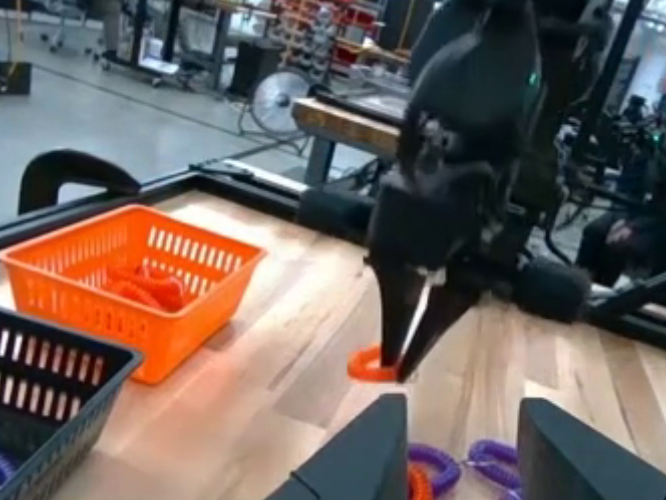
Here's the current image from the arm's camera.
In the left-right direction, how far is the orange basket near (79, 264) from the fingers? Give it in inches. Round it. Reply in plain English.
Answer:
The left/right displacement of the orange basket near (79, 264) relative to the tool tip is 10 in to the left.
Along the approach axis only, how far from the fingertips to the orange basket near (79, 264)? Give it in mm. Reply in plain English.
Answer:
Along the tool axis, the orange basket near (79, 264) sits beyond the tool tip by 335 mm.
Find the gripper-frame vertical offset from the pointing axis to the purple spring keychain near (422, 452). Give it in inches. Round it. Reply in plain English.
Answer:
The up/down move of the end effector in its own frame that lines it up with the purple spring keychain near (422, 452) is 6 in down.
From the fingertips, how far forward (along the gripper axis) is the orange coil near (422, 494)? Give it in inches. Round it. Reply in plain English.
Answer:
The axial distance from the jaws to the orange coil near (422, 494) is 8 in.
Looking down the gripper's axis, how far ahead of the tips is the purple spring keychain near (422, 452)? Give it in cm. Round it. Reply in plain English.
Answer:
Along where the gripper points, the separation between its tips and the purple spring keychain near (422, 452) is 25 cm.
